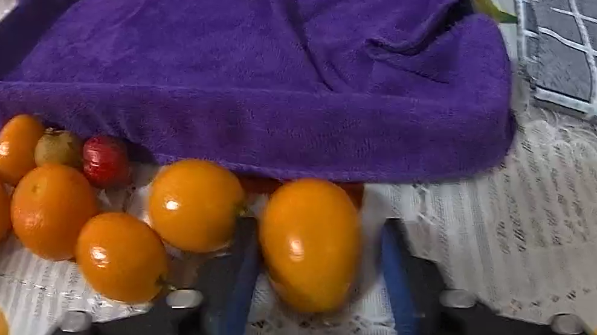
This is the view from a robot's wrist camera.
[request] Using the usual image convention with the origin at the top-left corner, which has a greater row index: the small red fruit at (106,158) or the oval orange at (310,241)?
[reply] The oval orange.
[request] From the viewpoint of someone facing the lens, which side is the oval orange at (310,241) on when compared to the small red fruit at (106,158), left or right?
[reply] Left.
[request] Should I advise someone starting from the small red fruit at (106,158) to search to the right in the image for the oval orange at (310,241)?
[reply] Yes.
